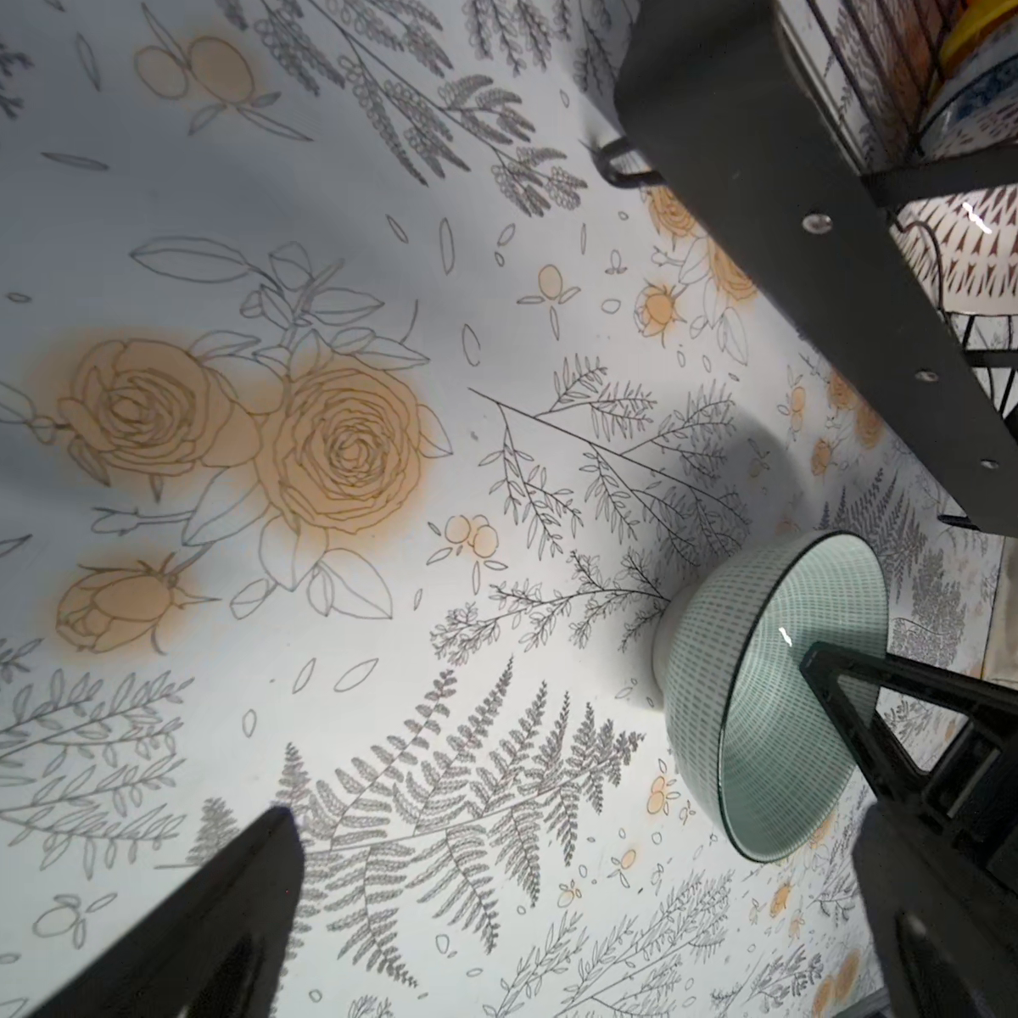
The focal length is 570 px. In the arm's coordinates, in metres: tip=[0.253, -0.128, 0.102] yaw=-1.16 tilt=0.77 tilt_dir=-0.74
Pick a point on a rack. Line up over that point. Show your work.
Rack: pixel (771, 100)
Spot straight below the gripper: (372, 658)
Gap right in the picture ≈ 0.074 m
Gap up in the picture ≈ 0.128 m
Picture right, in the arm's axes = (cos(yaw), sin(yaw)) = (cos(-1.16), sin(-1.16)) = (0.399, -0.917)
Picture up, in the arm's axes = (-sin(yaw), cos(yaw)) = (0.917, 0.399)
Move = gap right × picture right + gap up × picture up = 0.074 × (0.399, -0.917) + 0.128 × (0.917, 0.399) = (0.147, -0.017) m
Target = tip + move = (0.253, -0.128) + (0.147, -0.017) = (0.400, -0.145) m
Length of the move = √(0.147² + (-0.017)²) = 0.148 m
Lined up before the move (within 0.02 m)? 0.148 ≥ 0.02, so no
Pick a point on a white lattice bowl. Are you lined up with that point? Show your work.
White lattice bowl: pixel (765, 765)
Spot straight below the gripper: (372, 658)
Gap right in the picture ≈ 0.148 m
Gap up in the picture ≈ -0.079 m
Picture right, in the arm's axes = (cos(yaw), sin(yaw)) = (cos(-1.16), sin(-1.16)) = (0.399, -0.917)
Picture up, in the arm's axes = (-sin(yaw), cos(yaw)) = (0.917, 0.399)
Move = gap right × picture right + gap up × picture up = 0.148 × (0.399, -0.917) + (-0.079) × (0.917, 0.399) = (-0.013, -0.167) m
Target = tip + move = (0.253, -0.128) + (-0.013, -0.167) = (0.240, -0.295) m
Length of the move = √((-0.013)² + (-0.167)²) = 0.168 m
Lined up (within 0.02 m)? 0.168 ≥ 0.02, so no
